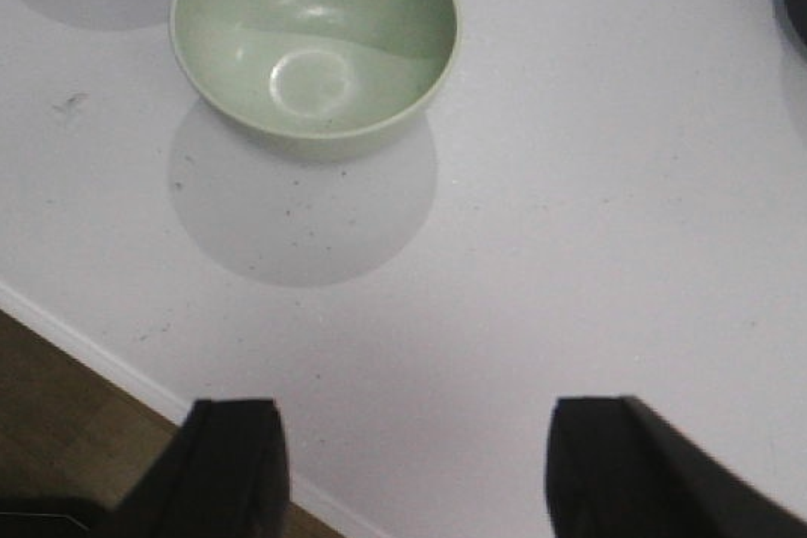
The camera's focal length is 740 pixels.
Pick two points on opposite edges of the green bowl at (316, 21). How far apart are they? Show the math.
Actual size ≈ 12.8 cm
Opposite edges: (171, 27), (457, 27)
Size in pixels = 457 - 171 = 286 px
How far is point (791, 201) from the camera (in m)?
0.393
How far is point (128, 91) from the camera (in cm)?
38.7
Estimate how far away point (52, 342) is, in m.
0.338
